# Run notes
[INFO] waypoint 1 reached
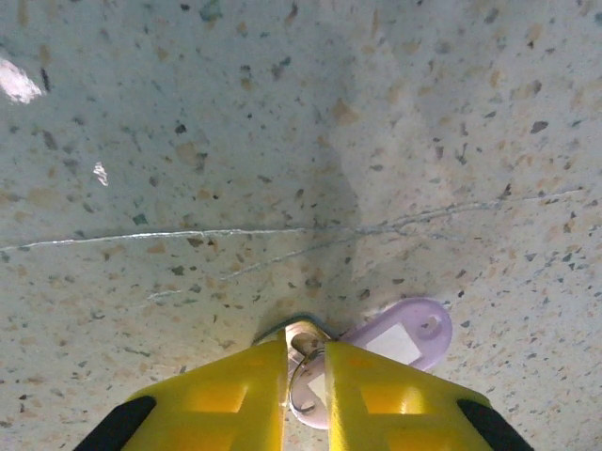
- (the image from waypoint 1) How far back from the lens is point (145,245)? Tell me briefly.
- Somewhere near 7.5 cm.
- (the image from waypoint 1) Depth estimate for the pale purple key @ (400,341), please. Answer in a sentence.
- The depth is 9.6 cm.
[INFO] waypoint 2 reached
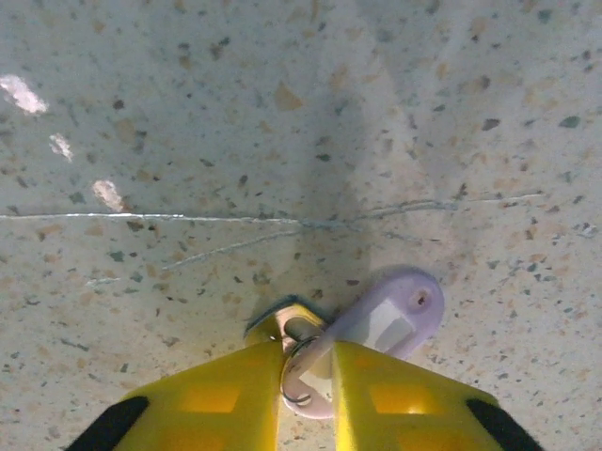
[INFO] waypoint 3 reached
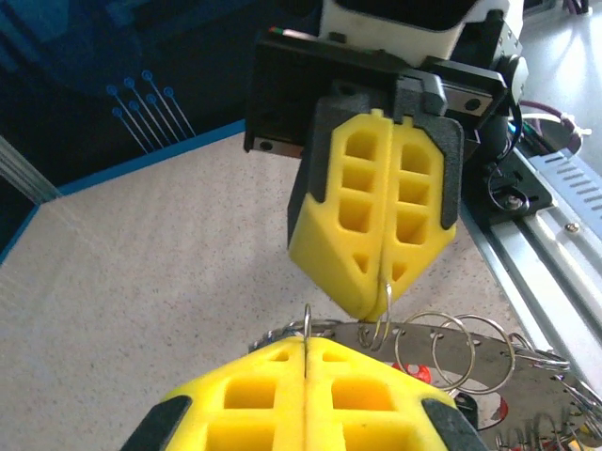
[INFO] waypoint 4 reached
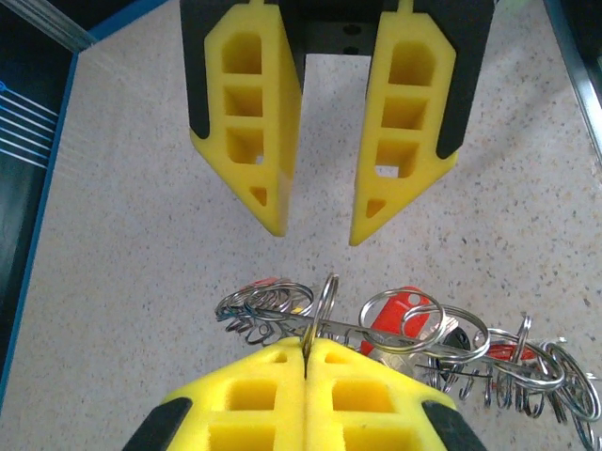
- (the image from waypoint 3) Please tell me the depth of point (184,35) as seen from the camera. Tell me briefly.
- Looks like 59.6 cm.
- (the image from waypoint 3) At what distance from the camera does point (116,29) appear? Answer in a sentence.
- It's 58.2 cm away.
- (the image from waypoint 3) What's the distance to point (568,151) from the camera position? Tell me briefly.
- Maybe 37.6 cm.
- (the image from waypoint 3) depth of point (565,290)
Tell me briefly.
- 28.5 cm or so.
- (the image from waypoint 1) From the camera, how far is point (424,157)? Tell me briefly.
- 7.6 cm from the camera.
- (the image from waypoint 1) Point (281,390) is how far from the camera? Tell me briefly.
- Maybe 8.0 cm.
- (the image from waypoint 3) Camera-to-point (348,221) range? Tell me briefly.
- Estimated at 11.8 cm.
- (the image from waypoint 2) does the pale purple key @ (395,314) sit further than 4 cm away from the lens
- Yes.
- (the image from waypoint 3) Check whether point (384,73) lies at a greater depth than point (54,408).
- No.
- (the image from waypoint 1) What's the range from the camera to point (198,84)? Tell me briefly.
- 6.1 cm, roughly.
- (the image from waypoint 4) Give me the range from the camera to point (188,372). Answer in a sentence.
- It's roughly 36.9 cm from the lens.
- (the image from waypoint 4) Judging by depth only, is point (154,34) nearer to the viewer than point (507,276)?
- No.
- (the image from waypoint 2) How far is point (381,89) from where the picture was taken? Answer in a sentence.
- Point (381,89) sits about 7.0 cm away.
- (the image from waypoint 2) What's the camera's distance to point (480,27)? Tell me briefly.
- 6.7 cm or so.
